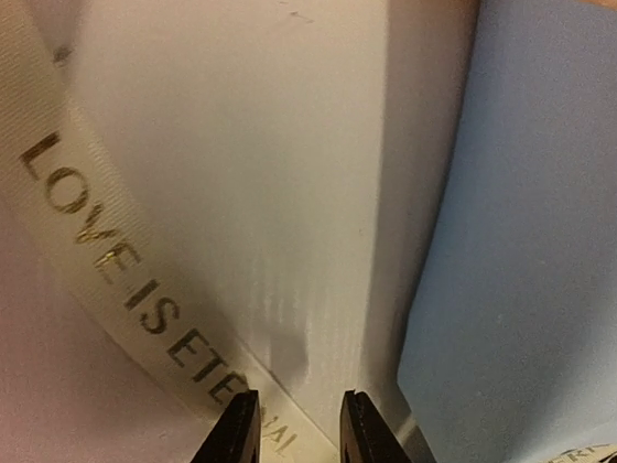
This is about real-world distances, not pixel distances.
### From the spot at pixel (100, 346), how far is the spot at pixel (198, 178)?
4.6 cm

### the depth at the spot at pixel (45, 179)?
6.3 cm

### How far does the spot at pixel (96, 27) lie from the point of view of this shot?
6.4 cm

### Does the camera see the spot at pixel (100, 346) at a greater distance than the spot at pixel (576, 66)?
No

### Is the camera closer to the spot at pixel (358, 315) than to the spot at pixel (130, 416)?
No

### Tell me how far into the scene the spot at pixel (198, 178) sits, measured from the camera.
8.4 cm

